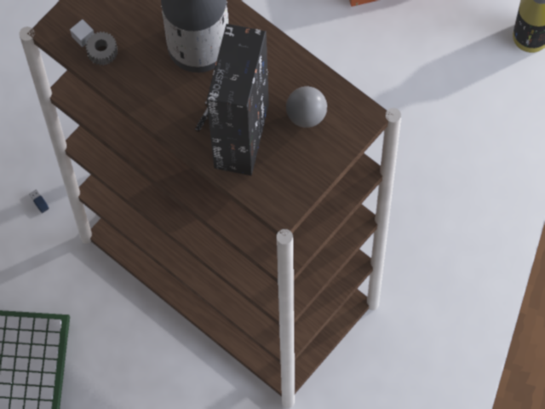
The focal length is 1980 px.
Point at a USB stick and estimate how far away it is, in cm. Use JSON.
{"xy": [39, 201], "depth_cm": 274.1}
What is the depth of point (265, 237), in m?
2.212
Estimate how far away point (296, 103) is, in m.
2.055
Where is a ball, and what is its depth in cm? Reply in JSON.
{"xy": [306, 106], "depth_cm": 205.2}
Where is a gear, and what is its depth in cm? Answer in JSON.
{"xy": [98, 43], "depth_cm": 211.6}
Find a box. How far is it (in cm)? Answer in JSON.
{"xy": [238, 99], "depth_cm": 190.6}
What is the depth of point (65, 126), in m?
2.791
